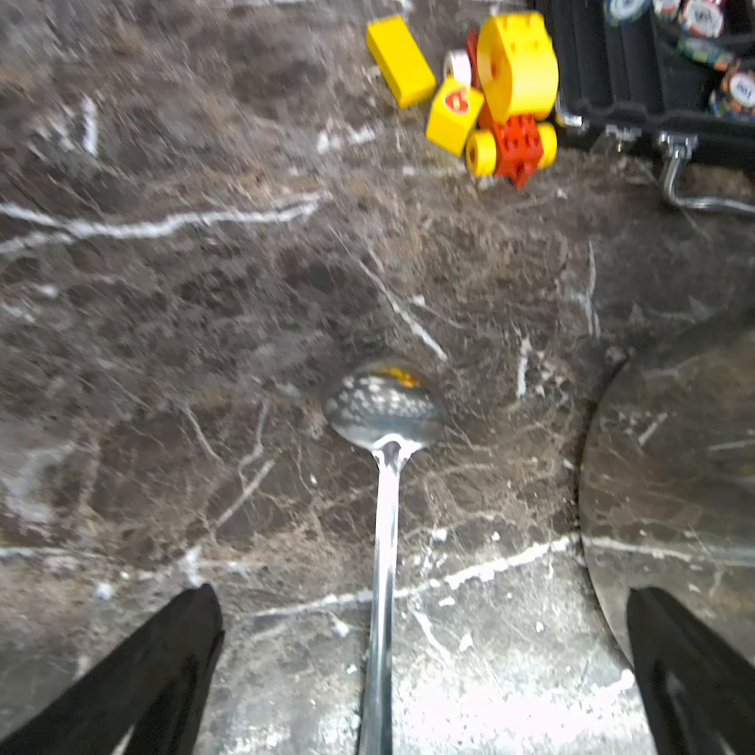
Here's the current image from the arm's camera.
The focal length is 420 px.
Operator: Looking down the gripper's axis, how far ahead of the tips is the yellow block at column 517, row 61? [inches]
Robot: 9.8 inches
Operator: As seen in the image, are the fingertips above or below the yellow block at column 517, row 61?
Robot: below
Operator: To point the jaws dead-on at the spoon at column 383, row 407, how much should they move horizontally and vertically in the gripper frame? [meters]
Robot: left: 0.021 meters / down: 0.035 meters
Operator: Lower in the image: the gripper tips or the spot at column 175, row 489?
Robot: the gripper tips
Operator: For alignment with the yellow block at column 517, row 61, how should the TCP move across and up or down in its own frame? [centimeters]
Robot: right: 5.9 centimeters / up: 12.7 centimeters
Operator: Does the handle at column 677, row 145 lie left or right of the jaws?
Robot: right
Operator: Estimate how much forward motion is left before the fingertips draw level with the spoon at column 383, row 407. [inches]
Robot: 5.3 inches
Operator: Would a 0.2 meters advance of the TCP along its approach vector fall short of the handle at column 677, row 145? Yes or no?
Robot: yes
